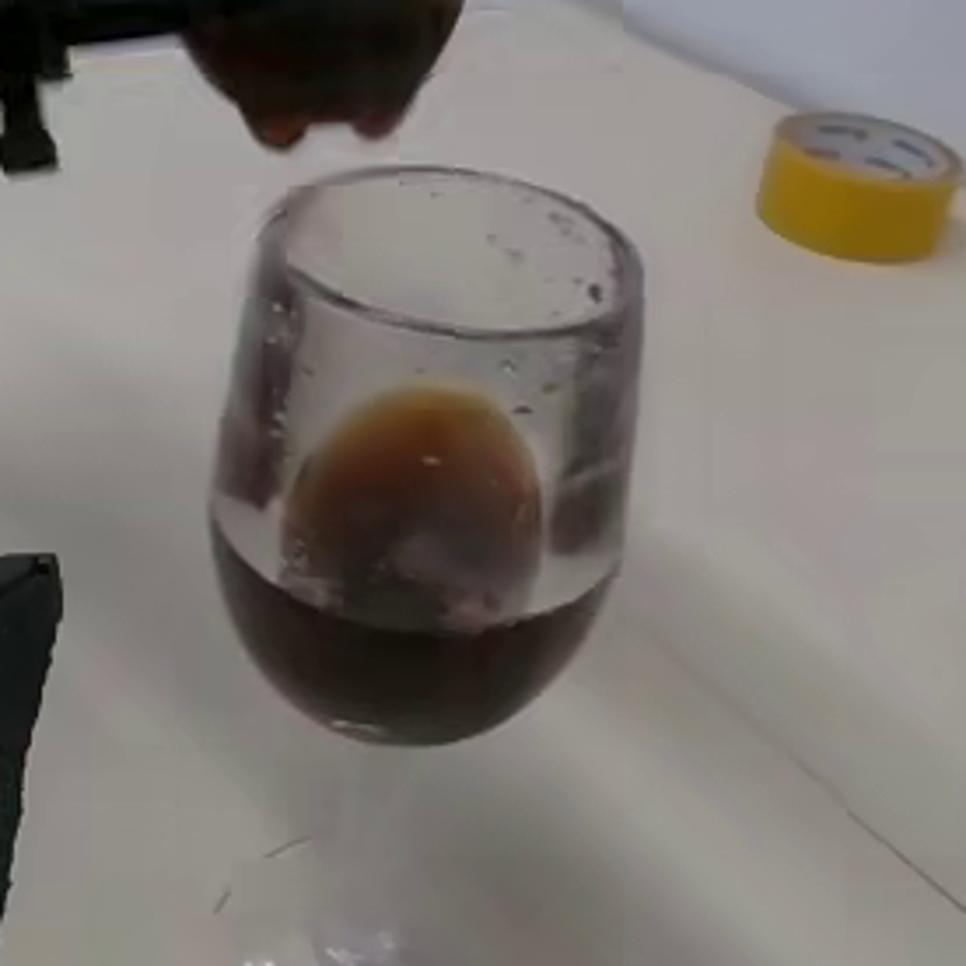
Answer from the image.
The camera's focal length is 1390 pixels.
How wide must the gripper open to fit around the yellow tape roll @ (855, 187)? 0.082 m.
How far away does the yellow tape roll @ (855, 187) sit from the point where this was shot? 0.592 m.
